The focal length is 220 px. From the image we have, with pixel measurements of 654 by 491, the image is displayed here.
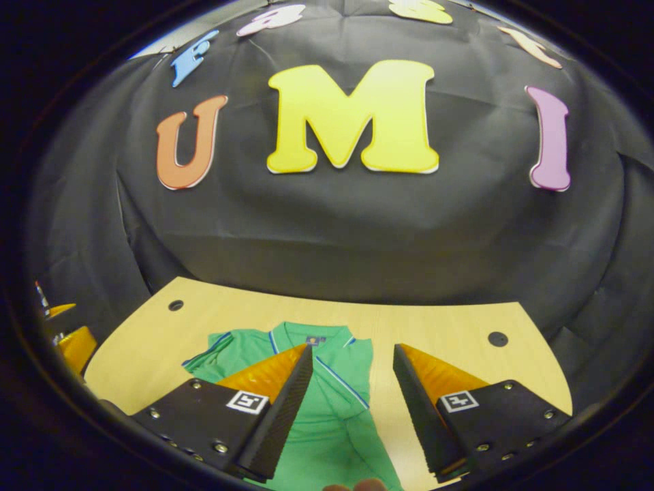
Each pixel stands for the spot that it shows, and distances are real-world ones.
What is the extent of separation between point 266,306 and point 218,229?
25.9 centimetres

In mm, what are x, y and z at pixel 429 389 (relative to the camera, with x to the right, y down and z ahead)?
(48, 80, 75)

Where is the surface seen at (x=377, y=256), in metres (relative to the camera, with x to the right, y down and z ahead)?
(0.108, 0.026, 0.459)

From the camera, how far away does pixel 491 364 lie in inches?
10.51

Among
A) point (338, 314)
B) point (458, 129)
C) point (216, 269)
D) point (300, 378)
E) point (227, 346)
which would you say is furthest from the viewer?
point (216, 269)

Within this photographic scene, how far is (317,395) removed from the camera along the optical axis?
273mm

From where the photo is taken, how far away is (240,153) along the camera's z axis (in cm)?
43.8

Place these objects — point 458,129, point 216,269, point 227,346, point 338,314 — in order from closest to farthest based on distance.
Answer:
point 458,129
point 227,346
point 338,314
point 216,269

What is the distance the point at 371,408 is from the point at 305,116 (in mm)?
617

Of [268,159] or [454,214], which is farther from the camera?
[268,159]

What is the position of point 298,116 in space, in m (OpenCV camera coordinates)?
(-0.068, -0.305, 0.381)

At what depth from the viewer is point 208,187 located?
490 millimetres

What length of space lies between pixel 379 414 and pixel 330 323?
25.2 centimetres

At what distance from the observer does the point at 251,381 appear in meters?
0.091

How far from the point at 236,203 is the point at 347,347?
1.424 ft

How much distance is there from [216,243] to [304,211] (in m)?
0.280

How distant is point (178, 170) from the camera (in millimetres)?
491

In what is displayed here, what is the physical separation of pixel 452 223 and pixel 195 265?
0.734m

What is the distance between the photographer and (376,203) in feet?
1.357

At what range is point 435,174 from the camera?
1.186 feet

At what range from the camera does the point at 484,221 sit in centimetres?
36.3

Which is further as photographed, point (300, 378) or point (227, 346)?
point (227, 346)

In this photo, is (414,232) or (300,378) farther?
(414,232)
